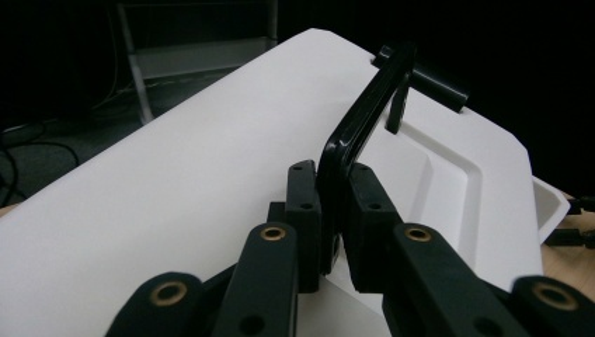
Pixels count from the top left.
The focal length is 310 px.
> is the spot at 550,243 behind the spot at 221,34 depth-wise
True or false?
False.
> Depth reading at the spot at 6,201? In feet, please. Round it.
4
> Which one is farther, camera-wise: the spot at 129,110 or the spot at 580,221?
spot at 129,110
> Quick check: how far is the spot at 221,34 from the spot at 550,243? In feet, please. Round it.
5
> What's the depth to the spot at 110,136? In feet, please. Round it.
5
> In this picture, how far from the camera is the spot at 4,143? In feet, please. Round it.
5
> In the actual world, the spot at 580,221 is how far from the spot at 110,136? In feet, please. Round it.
6
